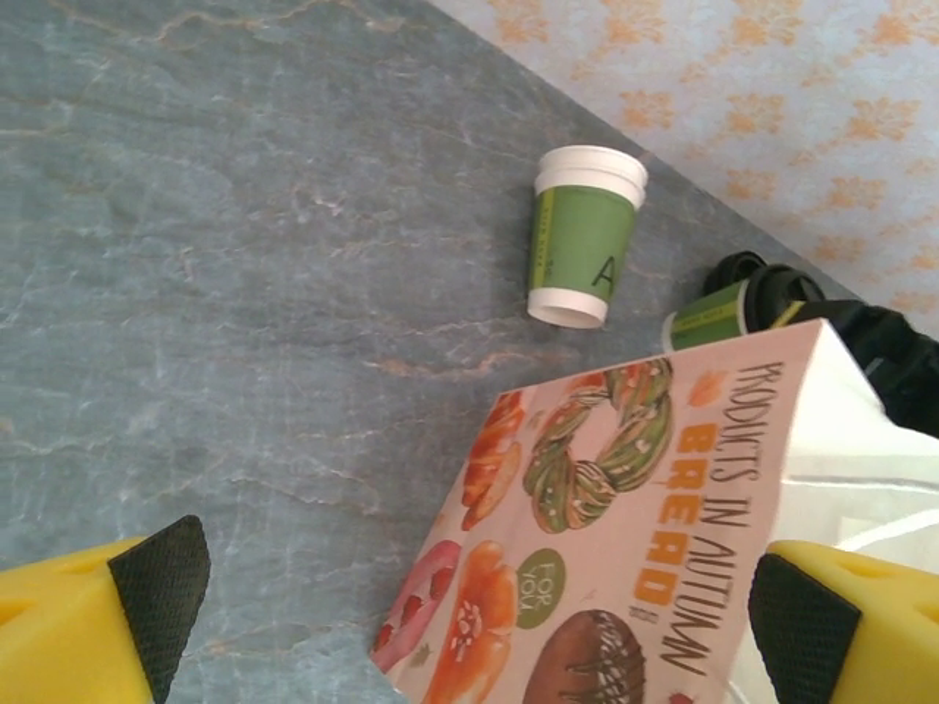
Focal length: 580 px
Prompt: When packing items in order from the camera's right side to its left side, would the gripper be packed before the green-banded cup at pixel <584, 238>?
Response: no

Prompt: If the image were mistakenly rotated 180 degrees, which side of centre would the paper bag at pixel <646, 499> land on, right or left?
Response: left

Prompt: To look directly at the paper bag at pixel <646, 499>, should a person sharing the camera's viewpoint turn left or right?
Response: right

